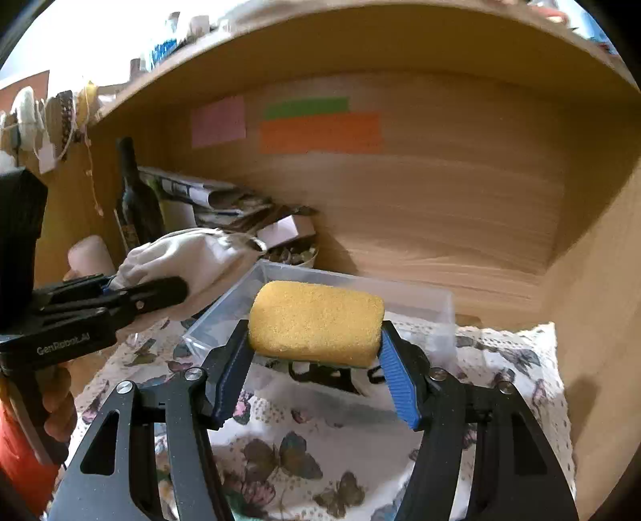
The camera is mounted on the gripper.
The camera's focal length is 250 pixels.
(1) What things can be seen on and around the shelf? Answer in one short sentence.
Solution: There is a sponge, a clear plastic container, a dark bottle, a pale cloth bag, a stack of papers, a butterfly-print cloth and some coloured paper notes.
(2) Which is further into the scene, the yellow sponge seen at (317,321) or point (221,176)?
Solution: point (221,176)
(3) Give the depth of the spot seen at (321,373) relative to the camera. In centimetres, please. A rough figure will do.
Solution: 20 cm
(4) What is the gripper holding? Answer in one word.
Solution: Sponge
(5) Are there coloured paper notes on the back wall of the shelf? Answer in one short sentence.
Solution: Yes, there are pink, green and orange notes on the back wall.
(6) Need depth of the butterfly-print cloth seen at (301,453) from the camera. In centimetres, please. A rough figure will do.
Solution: 18 cm
